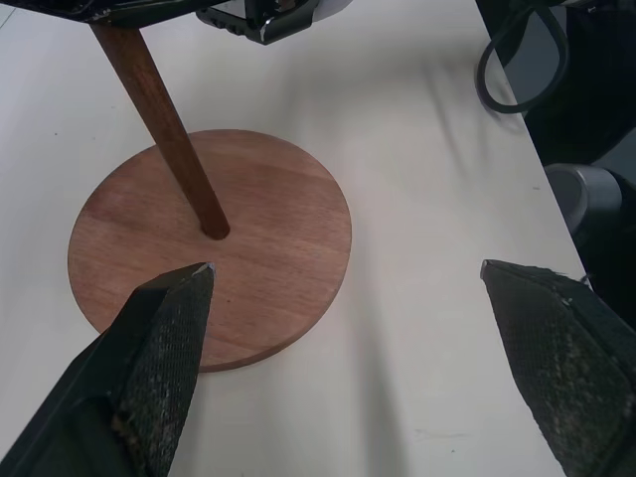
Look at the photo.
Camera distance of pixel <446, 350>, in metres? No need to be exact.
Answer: roughly 0.18 metres
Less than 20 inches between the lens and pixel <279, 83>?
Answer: yep
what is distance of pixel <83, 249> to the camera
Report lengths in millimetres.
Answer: roughly 193 millimetres
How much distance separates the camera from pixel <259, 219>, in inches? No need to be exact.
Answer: roughly 8 inches
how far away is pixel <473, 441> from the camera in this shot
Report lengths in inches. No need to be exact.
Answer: roughly 6 inches
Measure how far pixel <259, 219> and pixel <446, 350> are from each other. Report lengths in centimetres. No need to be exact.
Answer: roughly 11 centimetres
